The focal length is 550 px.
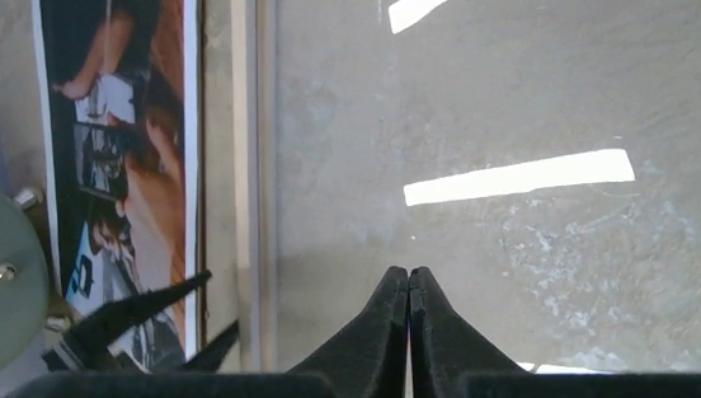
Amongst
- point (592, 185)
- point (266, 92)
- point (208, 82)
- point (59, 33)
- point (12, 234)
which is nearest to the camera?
point (592, 185)

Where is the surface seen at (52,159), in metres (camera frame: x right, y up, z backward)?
(-0.323, 0.042, -0.643)

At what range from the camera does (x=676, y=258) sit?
21.2cm

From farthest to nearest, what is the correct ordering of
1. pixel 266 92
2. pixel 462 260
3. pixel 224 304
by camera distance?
pixel 224 304
pixel 266 92
pixel 462 260

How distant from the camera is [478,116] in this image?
26.8 cm

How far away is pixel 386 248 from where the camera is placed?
0.32m

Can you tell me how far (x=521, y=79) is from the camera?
0.25 metres

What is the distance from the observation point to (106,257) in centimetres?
58.8

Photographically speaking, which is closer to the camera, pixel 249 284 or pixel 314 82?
pixel 314 82

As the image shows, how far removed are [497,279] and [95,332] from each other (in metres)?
0.22

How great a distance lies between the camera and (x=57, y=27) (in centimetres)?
58.0

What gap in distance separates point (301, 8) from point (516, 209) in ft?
0.60

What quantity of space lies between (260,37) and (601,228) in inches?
9.80

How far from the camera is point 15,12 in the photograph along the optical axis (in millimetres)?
650

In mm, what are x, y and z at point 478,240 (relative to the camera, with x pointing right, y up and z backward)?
(66, -22, -278)

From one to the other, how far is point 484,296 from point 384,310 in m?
0.19

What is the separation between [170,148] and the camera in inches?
18.34

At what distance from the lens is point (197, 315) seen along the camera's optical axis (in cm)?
47.5

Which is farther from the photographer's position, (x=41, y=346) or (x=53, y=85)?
(x=41, y=346)

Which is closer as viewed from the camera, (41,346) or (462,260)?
(462,260)

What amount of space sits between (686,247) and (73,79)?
0.56 metres

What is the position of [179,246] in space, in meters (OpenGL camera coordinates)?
(-0.141, -0.040, -0.480)

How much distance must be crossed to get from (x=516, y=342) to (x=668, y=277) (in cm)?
8.4
